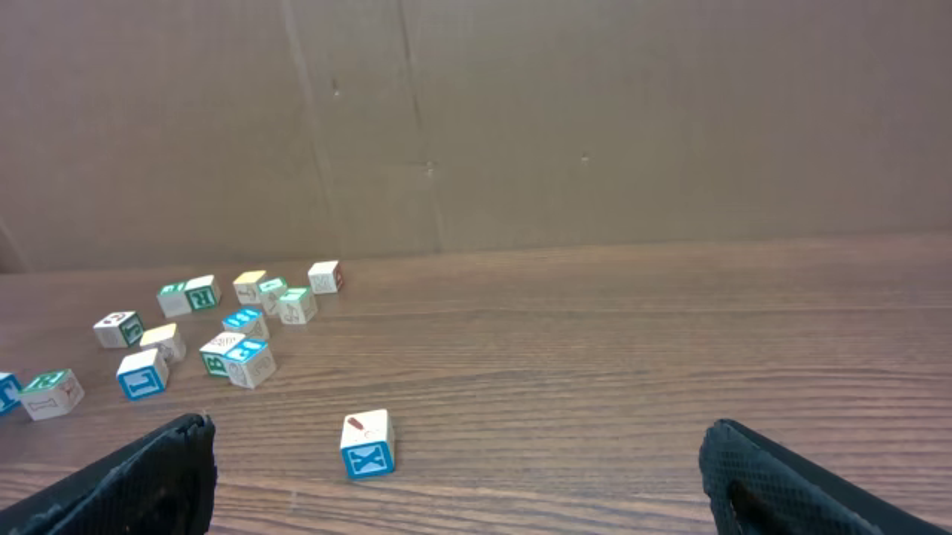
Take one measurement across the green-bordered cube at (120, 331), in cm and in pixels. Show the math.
Real size ≈ 3.9 cm
Edge pixels: (111, 314), (127, 345)
Apparent size = √((127 - 111)² + (345 - 314)²) = 35 px
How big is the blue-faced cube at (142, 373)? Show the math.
Real size ≈ 4.0 cm
Edge pixels: (136, 354), (150, 395)
Apparent size = √((150 - 136)² + (395 - 354)²) = 43 px
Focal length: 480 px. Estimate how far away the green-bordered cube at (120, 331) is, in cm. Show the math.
Depth = focal length × real size / apparent size = 480 × 3.9 / 35 = 53.5 cm
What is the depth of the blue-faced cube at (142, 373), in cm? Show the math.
Depth = focal length × real size / apparent size = 480 × 4.0 / 43 = 44.7 cm
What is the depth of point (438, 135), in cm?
58.9
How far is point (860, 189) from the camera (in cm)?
53.6
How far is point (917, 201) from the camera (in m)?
0.53
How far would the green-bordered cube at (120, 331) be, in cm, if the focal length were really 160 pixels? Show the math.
Depth = focal length × real size / apparent size = 160 × 3.9 / 35 = 17.8 cm
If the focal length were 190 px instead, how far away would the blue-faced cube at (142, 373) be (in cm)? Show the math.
Depth = focal length × real size / apparent size = 190 × 4.0 / 43 = 17.7 cm
